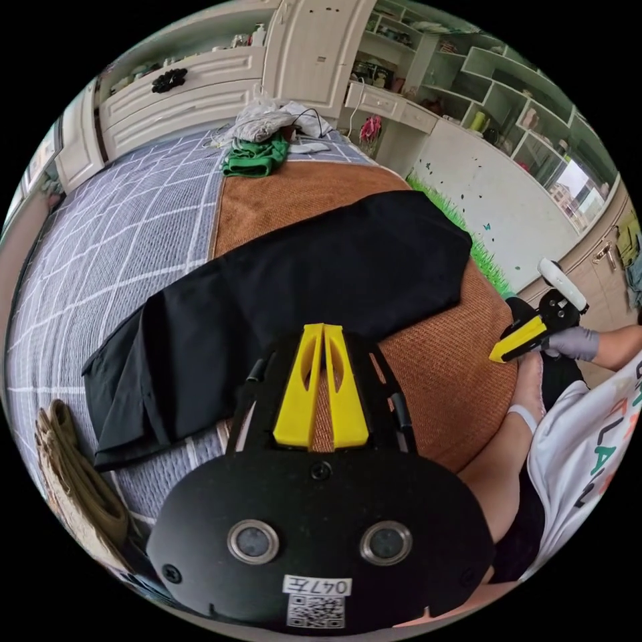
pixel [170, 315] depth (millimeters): 251
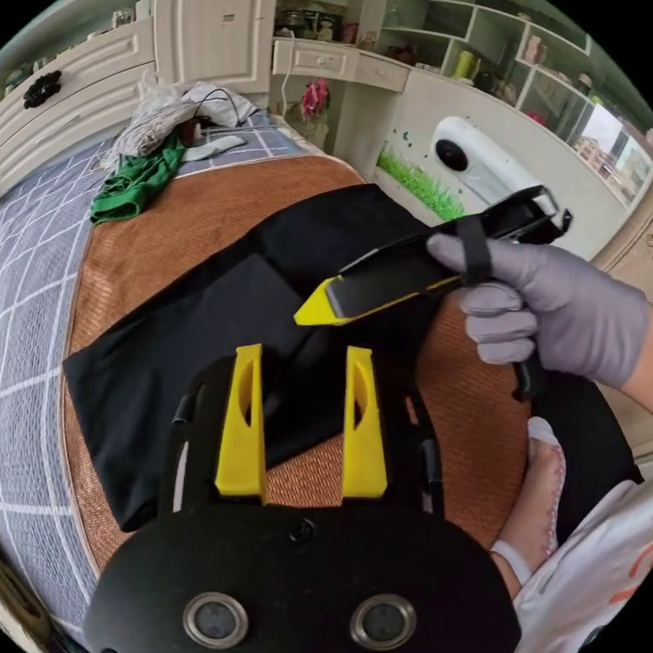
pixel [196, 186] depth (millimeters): 514
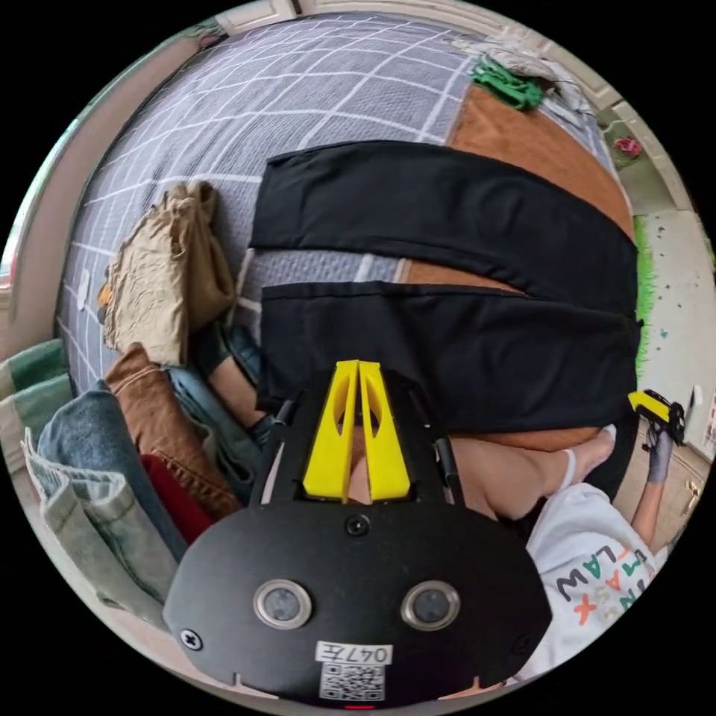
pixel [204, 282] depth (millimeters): 264
